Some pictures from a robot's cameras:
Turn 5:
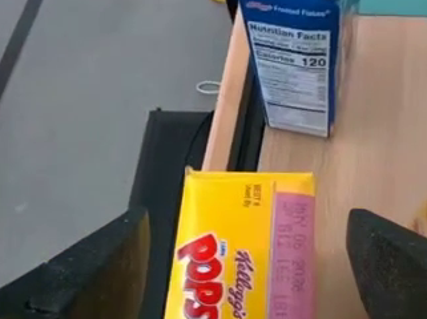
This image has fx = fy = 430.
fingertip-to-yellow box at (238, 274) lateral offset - Left: 0.2 cm
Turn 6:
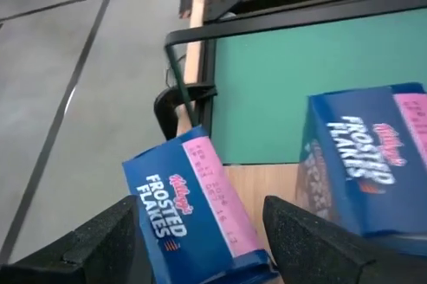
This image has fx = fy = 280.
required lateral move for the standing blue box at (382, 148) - Right
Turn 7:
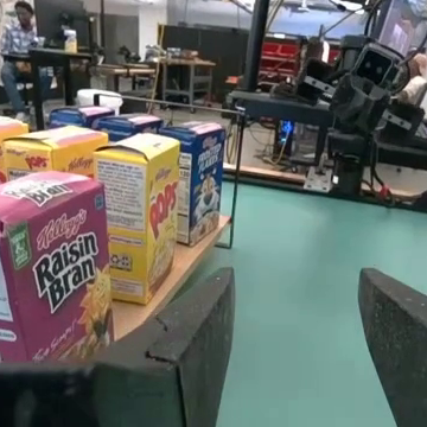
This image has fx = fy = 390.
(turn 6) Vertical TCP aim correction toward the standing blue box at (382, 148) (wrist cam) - Up
